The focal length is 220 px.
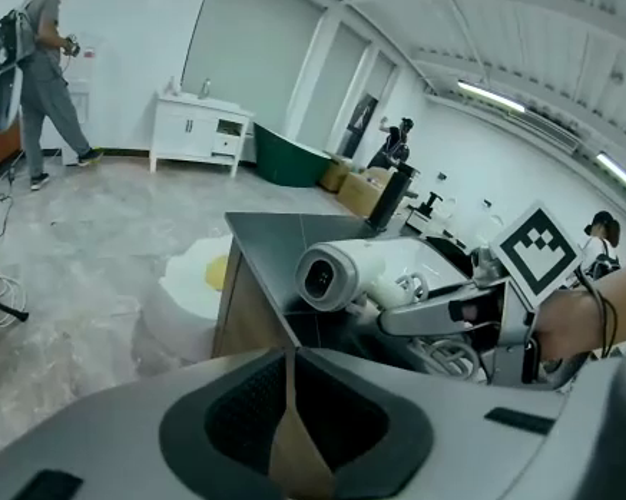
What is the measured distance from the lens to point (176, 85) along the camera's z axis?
1770 millimetres

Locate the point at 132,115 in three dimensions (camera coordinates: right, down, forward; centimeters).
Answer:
(-195.4, -149.3, 166.6)

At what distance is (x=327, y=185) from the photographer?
3.328 m

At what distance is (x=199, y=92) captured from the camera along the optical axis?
2051 mm

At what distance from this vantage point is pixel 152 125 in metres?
1.879

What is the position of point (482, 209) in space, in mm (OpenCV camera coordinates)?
(3464, -781, 3876)

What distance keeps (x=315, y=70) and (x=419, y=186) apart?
342.7 cm

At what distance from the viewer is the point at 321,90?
2.979 metres

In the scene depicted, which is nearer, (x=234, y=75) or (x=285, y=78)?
(x=234, y=75)

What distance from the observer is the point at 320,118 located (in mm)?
3295

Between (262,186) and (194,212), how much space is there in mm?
1124

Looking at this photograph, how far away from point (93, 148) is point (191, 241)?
5.983 feet

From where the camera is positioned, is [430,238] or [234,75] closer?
[430,238]

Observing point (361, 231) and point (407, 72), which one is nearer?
point (361, 231)

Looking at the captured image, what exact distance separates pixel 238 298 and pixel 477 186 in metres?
5.167

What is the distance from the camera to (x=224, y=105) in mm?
2093

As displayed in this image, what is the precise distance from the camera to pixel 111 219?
1.115 metres
